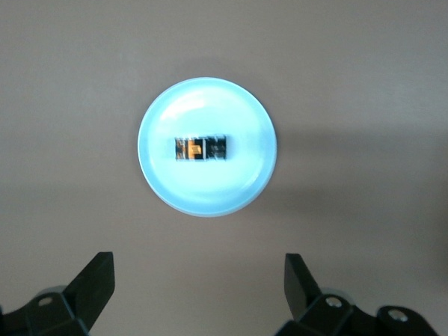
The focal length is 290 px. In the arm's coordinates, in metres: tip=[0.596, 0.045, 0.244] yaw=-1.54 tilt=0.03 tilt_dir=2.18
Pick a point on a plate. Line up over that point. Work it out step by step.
Plate: pixel (209, 194)
Going straight down, the gripper lands at: (215, 185)
Offset right in the image ~ -0.008 m
Offset up in the image ~ -0.013 m
Image right, in the arm's axes = (cos(yaw), sin(yaw)) = (cos(-1.54), sin(-1.54)) = (0.031, -1.000)
Image up, in the arm's axes = (-sin(yaw), cos(yaw)) = (1.000, 0.031)
Move = offset right * image right + offset up * image up = -0.008 * (0.031, -1.000) + (-0.013) * (1.000, 0.031) = (-0.013, 0.008) m
New position = tip + move = (0.596, 0.045) + (-0.013, 0.008) = (0.583, 0.053) m
Distance to move = sqrt((-0.013)**2 + 0.008**2) = 0.015 m
Already lined up (within 0.02 m)? 0.015 < 0.02, so yes
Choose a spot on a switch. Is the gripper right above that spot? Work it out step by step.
Switch: pixel (199, 149)
Going straight down, the gripper lands at: (215, 185)
Offset right in the image ~ -0.018 m
Offset up in the image ~ 0.053 m
Image right, in the arm's axes = (cos(yaw), sin(yaw)) = (cos(-1.54), sin(-1.54)) = (0.031, -1.000)
Image up, in the arm's axes = (-sin(yaw), cos(yaw)) = (1.000, 0.031)
Move = offset right * image right + offset up * image up = -0.018 * (0.031, -1.000) + 0.053 * (1.000, 0.031) = (0.052, 0.020) m
New position = tip + move = (0.596, 0.045) + (0.052, 0.020) = (0.648, 0.065) m
Distance to move = sqrt(0.052**2 + 0.020**2) = 0.056 m
Lined up (within 0.02 m)? 0.056 >= 0.02, so no
